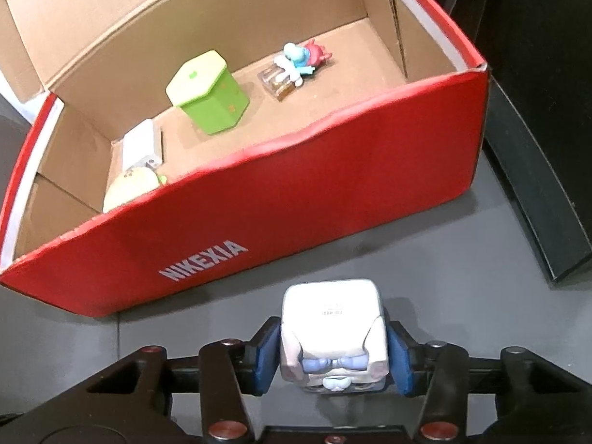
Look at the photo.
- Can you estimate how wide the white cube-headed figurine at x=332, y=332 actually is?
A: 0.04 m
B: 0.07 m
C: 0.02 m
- A: 0.04 m
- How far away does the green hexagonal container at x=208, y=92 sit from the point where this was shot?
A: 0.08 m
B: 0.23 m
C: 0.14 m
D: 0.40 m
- B: 0.23 m
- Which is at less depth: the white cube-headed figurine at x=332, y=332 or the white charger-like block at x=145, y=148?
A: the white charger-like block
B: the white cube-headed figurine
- B: the white cube-headed figurine
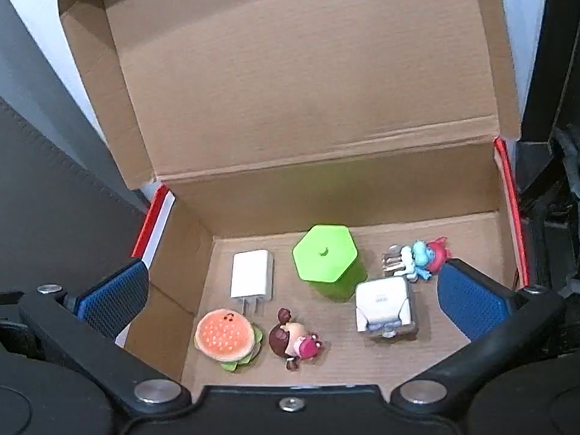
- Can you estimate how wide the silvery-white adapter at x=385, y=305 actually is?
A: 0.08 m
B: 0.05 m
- B: 0.05 m
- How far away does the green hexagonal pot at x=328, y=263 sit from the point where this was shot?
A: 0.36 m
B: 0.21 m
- A: 0.36 m
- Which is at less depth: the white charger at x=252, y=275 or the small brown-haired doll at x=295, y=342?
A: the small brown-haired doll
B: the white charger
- A: the small brown-haired doll
